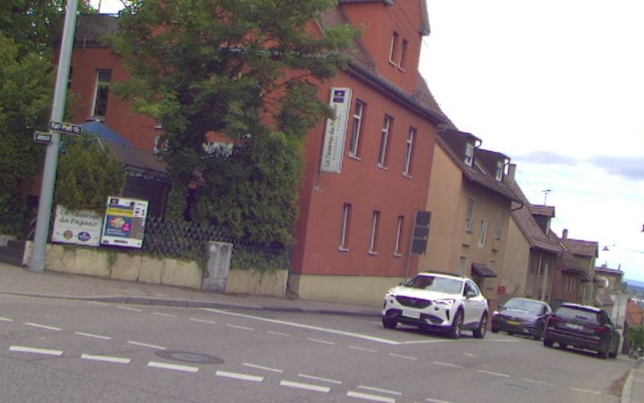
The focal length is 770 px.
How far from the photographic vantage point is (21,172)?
57.2ft

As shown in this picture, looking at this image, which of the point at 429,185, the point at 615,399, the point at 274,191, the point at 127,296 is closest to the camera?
the point at 615,399

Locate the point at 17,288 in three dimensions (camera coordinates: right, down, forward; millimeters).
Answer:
(-5353, 1479, 13573)

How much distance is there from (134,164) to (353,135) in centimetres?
927

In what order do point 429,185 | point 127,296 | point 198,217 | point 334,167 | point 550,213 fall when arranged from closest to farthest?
1. point 127,296
2. point 198,217
3. point 334,167
4. point 429,185
5. point 550,213

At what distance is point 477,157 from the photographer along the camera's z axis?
44.3m

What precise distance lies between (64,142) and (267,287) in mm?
6667

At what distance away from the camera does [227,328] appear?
1270 cm

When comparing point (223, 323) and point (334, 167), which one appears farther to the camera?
point (334, 167)

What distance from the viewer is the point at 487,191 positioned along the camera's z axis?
41063mm

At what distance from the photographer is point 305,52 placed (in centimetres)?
1922

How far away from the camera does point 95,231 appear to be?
16.9 metres

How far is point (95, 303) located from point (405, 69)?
1793 centimetres

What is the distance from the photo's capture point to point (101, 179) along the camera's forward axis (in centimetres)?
1681

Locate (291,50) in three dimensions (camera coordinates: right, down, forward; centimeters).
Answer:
(-78, -370, 1981)

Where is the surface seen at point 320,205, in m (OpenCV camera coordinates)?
(-0.05, 0.14, 24.15)

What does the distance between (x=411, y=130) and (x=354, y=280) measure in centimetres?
696

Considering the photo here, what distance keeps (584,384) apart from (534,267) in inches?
1662

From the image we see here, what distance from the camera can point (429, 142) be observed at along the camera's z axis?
105ft

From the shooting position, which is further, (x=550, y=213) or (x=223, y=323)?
(x=550, y=213)

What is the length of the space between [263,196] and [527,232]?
114 ft

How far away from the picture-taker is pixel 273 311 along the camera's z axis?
18881 millimetres

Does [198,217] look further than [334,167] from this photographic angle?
No
